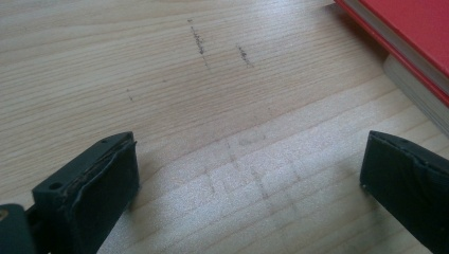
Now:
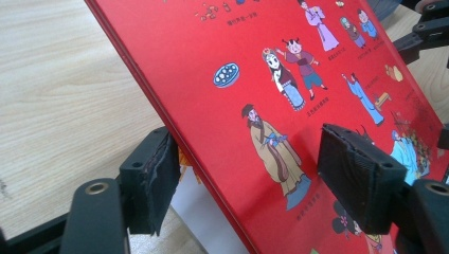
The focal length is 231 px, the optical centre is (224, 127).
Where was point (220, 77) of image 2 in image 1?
out of view
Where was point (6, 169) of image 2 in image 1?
[242, 40]
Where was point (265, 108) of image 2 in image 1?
out of view
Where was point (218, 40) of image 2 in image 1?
out of view
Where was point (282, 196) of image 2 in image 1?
out of view
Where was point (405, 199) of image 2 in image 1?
on the gripper
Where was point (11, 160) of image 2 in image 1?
[244, 32]
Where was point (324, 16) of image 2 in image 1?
out of view
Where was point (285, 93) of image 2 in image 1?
out of view
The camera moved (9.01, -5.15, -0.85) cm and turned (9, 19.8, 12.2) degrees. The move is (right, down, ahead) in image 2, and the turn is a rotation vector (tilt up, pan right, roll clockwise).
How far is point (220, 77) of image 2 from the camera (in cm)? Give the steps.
Same point in image 1: out of view, so can't triangulate
Depth: about 8.3 cm
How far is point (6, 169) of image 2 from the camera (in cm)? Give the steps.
Same point in image 1: (242, 40)
Lens distortion: small
Corrected for the turn = (242, 40) rotated by (-9, -19.8, -12.2) degrees = (147, 83)
Shift in x = 147 - 6 = 141 px
Pixels from centre = 147 - 224 = -77 px
Depth = (focal length * move right - pixels from centre * move ahead) / shift = (231 * 9.01 - (-77) * (-0.85)) / 141 = (2081.31 - 65.45) / 141 = 2015.86 / 141 = 14.3 cm
